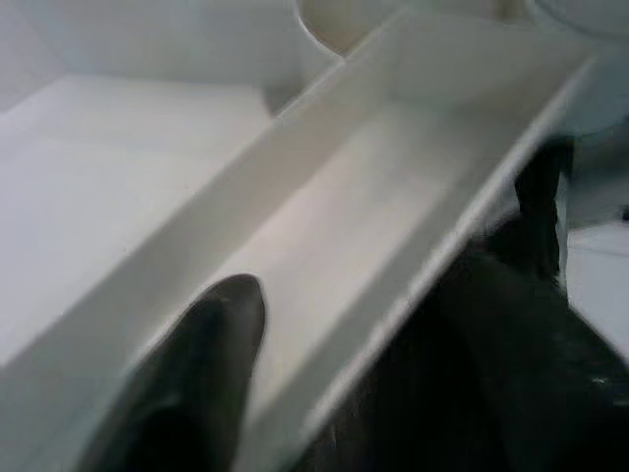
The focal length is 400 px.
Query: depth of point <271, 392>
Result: 9.1 centimeters
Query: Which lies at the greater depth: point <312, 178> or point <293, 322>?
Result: point <312, 178>
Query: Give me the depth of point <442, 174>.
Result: 12.9 centimeters
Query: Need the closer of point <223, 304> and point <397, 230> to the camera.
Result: point <223, 304>
